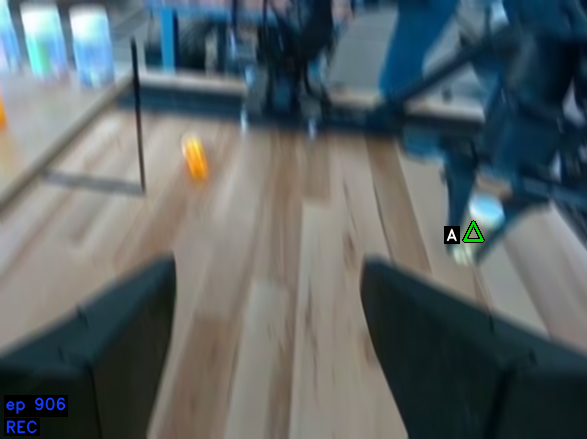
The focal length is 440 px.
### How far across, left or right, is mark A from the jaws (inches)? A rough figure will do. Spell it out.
Eight inches to the right

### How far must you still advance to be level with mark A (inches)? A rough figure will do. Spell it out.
Eleven inches

